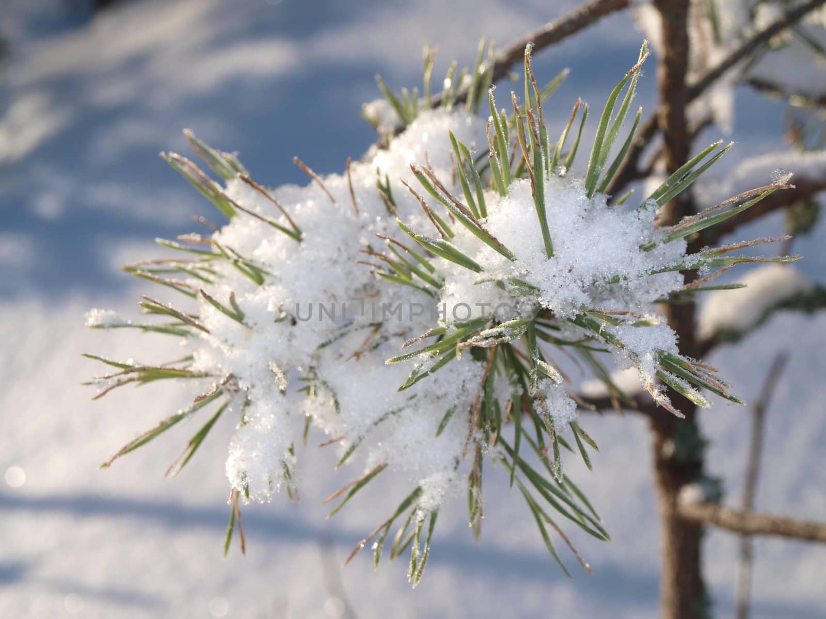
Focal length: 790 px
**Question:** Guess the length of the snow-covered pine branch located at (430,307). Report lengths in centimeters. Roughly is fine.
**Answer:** 21

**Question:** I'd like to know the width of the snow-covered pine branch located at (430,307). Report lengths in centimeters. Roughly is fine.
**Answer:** 13

